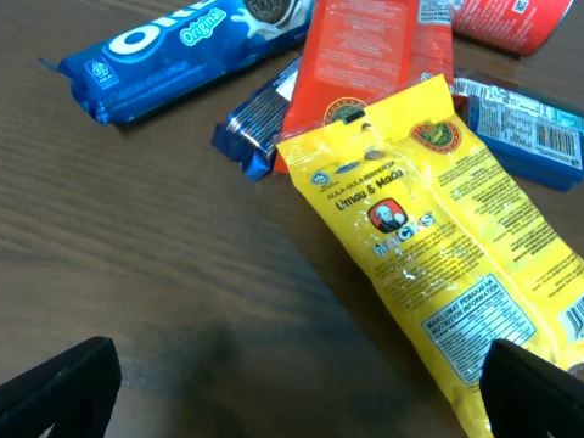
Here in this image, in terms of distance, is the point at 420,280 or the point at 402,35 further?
the point at 402,35

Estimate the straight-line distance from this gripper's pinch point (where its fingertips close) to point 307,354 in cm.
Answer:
9.0

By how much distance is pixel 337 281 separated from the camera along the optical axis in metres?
0.20

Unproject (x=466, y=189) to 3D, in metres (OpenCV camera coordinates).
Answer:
(0.088, -0.015, 0.198)

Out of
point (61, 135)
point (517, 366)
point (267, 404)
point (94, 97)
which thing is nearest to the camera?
point (517, 366)

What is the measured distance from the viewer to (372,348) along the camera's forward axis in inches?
7.29

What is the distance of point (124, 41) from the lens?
0.683ft

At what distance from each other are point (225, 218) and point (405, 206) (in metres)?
0.09

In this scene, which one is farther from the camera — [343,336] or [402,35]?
[402,35]

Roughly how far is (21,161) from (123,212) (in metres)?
0.06

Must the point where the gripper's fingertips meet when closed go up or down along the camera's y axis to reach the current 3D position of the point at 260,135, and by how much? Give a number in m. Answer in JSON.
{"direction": "up", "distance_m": 0.079}

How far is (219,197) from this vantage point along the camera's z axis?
0.21 metres

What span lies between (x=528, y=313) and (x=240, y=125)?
168 millimetres

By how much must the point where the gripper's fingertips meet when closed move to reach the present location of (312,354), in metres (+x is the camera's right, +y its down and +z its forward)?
(0.009, 0.028, 0.085)

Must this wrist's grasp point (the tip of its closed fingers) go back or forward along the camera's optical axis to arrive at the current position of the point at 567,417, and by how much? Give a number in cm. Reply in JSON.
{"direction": "back", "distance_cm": 3.0}

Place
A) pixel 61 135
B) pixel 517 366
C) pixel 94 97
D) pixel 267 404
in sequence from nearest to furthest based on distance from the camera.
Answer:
pixel 517 366 → pixel 267 404 → pixel 94 97 → pixel 61 135

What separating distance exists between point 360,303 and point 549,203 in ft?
0.47

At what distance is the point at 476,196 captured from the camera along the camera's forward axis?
0.645 feet

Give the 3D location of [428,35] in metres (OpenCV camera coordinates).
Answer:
(0.082, -0.110, 0.236)

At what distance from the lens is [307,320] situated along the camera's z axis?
0.19 meters

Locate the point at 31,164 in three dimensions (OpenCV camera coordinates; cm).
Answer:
(-13.8, -2.9, 20.9)

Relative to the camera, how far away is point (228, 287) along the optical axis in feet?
0.62

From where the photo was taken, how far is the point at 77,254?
0.19 m

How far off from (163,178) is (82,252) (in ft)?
0.18

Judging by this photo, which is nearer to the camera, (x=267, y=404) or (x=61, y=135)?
(x=267, y=404)

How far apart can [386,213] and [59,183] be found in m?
0.17

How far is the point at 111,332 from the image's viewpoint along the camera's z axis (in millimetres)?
174
